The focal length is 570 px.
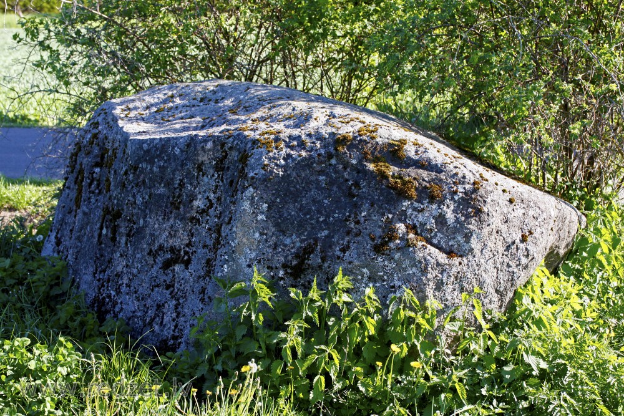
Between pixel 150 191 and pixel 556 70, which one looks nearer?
pixel 150 191

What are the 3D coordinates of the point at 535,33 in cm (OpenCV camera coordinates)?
(174, -135, 442)

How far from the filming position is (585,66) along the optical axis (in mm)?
4441

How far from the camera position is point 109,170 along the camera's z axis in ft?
12.3

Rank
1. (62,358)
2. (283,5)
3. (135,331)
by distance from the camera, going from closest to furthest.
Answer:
(62,358), (135,331), (283,5)

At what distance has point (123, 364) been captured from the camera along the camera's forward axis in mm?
2875

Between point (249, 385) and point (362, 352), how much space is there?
0.58 m

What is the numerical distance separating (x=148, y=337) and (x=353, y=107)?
1.97 meters

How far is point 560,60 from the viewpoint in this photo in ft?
14.6

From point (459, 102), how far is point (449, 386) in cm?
258

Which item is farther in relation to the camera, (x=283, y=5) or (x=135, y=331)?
(x=283, y=5)

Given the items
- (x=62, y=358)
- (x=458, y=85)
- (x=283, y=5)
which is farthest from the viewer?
(x=283, y=5)

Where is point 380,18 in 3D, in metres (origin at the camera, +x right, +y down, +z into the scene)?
(0.65, -1.79, 5.36)

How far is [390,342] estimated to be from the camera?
2.88 metres

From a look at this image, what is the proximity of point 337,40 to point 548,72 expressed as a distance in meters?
2.16

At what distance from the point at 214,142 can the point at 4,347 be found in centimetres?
150

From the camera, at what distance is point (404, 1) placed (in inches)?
179

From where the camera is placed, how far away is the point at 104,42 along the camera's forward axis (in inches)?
224

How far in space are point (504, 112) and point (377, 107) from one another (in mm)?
1740

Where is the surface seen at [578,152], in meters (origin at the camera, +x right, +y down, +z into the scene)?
(2.16, -0.45, 4.62)

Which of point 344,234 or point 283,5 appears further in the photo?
point 283,5

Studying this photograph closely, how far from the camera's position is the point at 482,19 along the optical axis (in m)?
4.45

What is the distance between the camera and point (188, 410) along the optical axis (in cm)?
271
